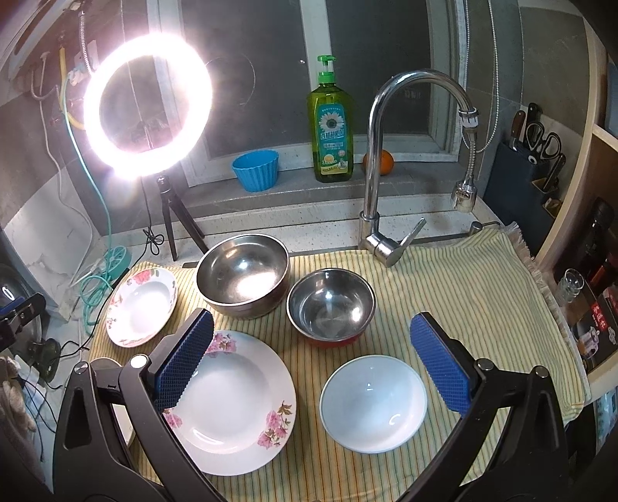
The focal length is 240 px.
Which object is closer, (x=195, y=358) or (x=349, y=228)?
(x=195, y=358)

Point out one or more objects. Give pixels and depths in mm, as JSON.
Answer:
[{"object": "large steel bowl", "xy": [243, 274], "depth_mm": 375}, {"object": "striped cloth", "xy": [463, 278], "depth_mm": 349}, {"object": "smaller red-sided steel bowl", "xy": [330, 305], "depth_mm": 332}]

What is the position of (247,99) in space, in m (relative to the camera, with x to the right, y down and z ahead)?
(-0.150, -0.355, 0.487)

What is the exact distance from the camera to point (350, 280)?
0.32 metres

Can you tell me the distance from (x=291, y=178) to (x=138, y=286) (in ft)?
1.39

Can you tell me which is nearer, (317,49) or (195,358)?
(195,358)

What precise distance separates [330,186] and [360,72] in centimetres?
30.4

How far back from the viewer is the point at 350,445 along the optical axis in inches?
6.56

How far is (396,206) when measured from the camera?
53.7 centimetres

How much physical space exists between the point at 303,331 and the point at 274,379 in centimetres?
7.3

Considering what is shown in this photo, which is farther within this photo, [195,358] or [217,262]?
[217,262]

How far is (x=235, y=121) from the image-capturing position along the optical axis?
524 millimetres

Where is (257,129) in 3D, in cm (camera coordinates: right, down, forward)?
(-13.1, -29.3, 54.6)

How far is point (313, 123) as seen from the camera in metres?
0.44

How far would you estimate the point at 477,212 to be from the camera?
1.628 ft

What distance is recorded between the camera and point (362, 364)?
0.761 feet

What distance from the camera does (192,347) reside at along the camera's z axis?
0.279 feet

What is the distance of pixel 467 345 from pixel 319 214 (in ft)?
1.34
